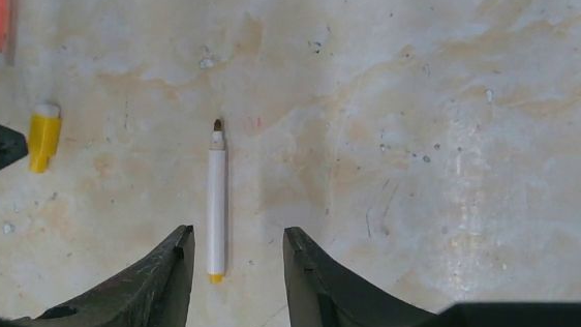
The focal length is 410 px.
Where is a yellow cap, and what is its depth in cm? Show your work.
Location: (44, 128)
Opposite edges: (38, 172), (47, 117)
Span in the image = sqrt((47 - 38)^2 + (172 - 117)^2) = 56 px
True span: about 3.4 cm
Distance from the camera = focal length * true span / span in the image = 410 * 3.4 / 56 = 24.9 cm
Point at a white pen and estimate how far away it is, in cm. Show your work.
Location: (216, 150)
Opposite edges: (216, 283), (218, 119)
Span in the image = sqrt((218 - 216)^2 + (283 - 119)^2) = 164 px
True span: about 9.0 cm
Distance from the camera = focal length * true span / span in the image = 410 * 9.0 / 164 = 22.5 cm
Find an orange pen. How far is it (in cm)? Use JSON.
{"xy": [0, 18], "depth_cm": 23.9}
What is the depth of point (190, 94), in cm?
22.0
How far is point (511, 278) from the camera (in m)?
0.191
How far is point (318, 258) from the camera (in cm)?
11.2
